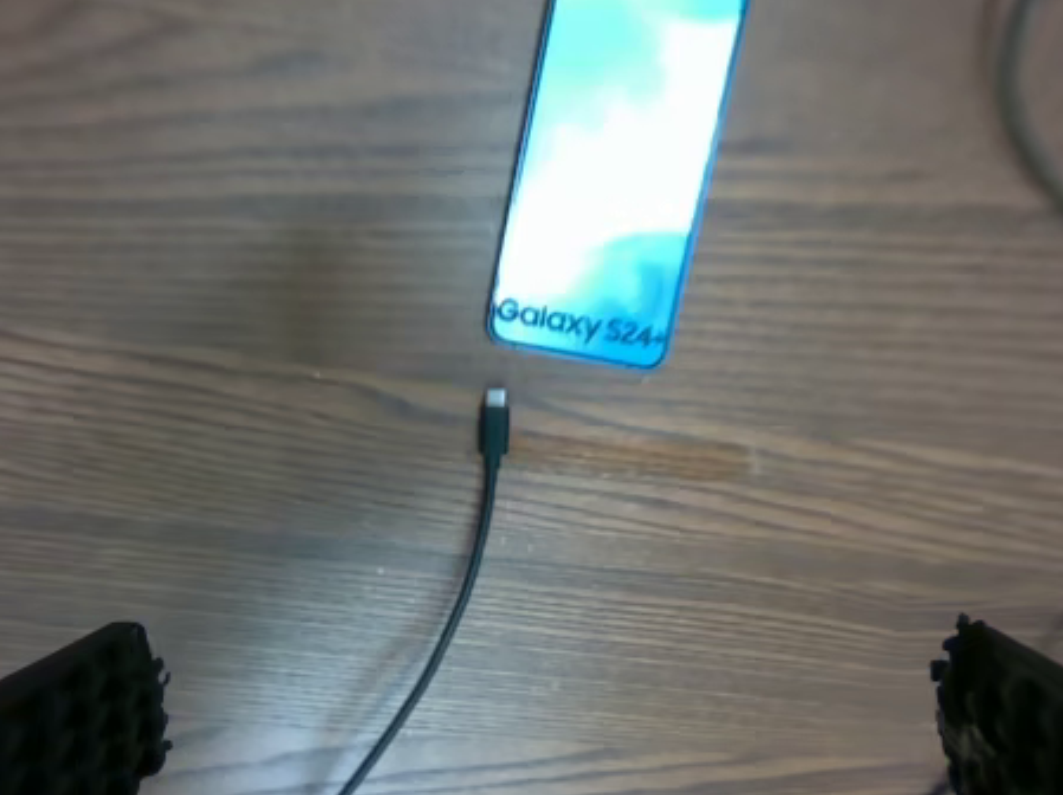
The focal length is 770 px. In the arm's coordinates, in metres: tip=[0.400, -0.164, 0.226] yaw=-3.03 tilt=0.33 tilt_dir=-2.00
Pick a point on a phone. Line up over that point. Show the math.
Phone: pixel (640, 27)
Where the gripper would land: (432, 384)
Gap right in the picture ≈ 0.080 m
Gap up in the picture ≈ 0.138 m
Picture right, in the arm's axes = (cos(yaw), sin(yaw)) = (cos(-3.03), sin(-3.03)) = (-0.994, -0.111)
Picture up, in the arm's axes = (-sin(yaw), cos(yaw)) = (0.111, -0.994)
Move = gap right · picture right + gap up · picture up = 0.080 · (-0.994, -0.111) + 0.138 · (0.111, -0.994) = (-0.064, -0.146) m
Target = tip + move = (0.400, -0.164) + (-0.064, -0.146) = (0.336, -0.310) m
Distance to move = √((-0.064)² + (-0.146)²) = 0.159 m
Lined up already (within 0.02 m)? 0.159 ≥ 0.02, so no
